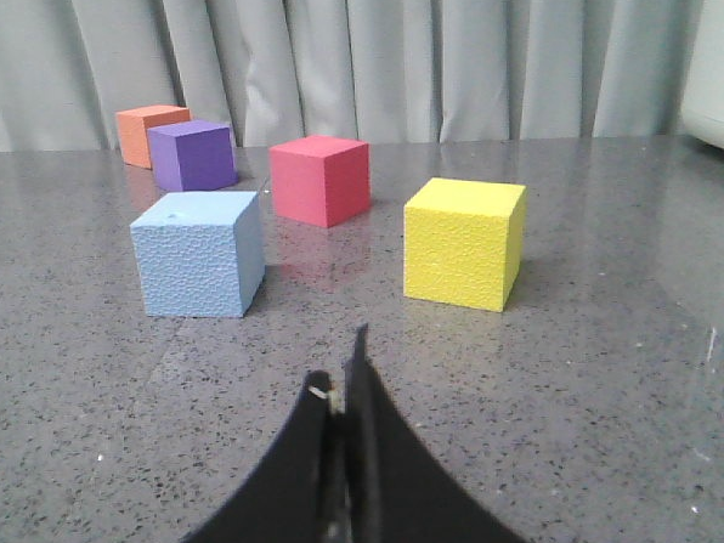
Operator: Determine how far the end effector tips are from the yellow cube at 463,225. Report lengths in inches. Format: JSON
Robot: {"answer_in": 9.2}
